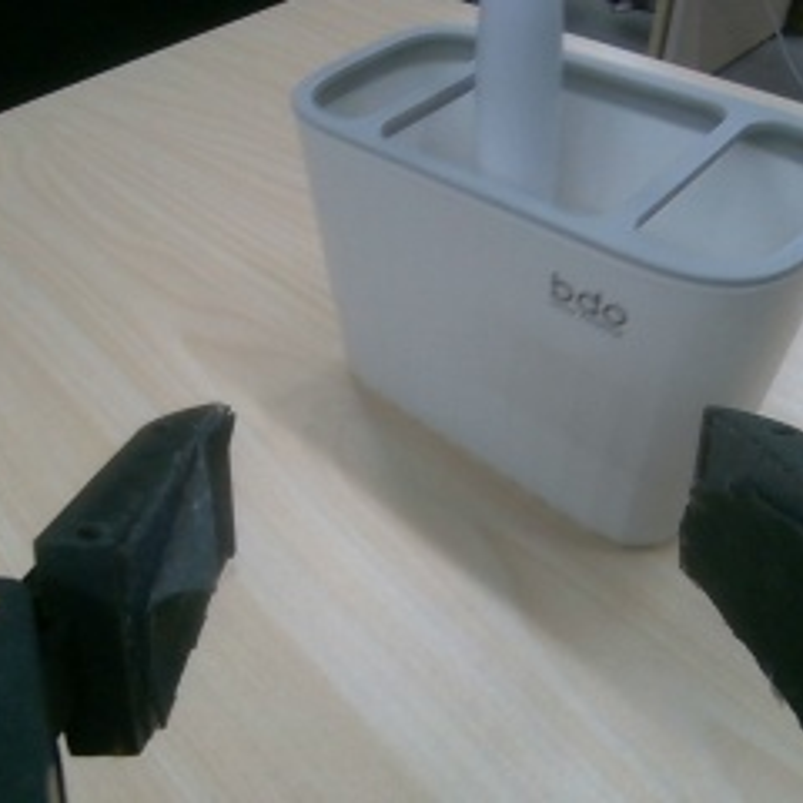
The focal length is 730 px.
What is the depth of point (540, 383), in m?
0.20
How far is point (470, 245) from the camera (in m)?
0.19
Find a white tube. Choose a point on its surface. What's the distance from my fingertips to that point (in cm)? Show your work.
Where the fingertips would meet: pixel (450, 457), depth ≈ 11.2 cm
White tube: pixel (530, 71), depth ≈ 19.3 cm
Ahead = object depth - fingertip depth = 19.3 - 11.2 = 8.1 cm
Right of the fingertips ≈ 2.8 cm
Down from the fingertips ≈ -9.7 cm
Distance = √(ahead² + right² + down²) = √(8.1² + 2.8² + (-9.7)²) = 12.9 cm
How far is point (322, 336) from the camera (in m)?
0.31
